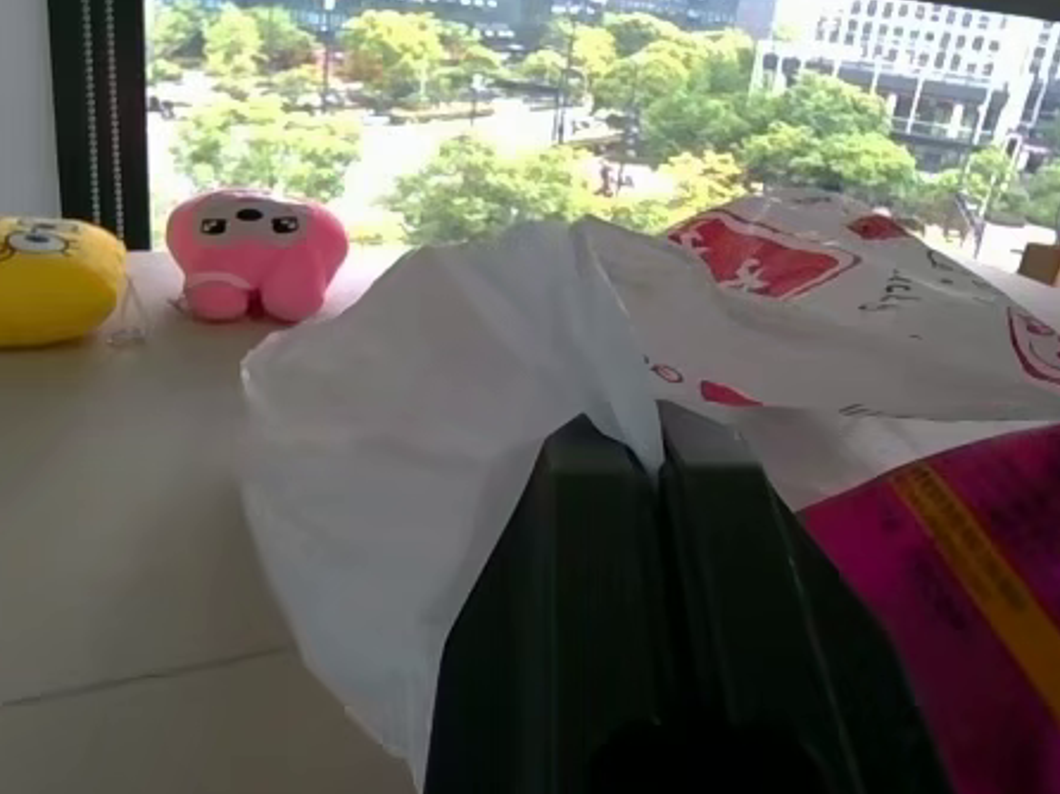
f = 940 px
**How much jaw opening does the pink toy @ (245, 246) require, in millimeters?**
65 mm

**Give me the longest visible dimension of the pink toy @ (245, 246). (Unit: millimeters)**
94 mm

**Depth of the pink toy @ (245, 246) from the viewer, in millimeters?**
514 mm

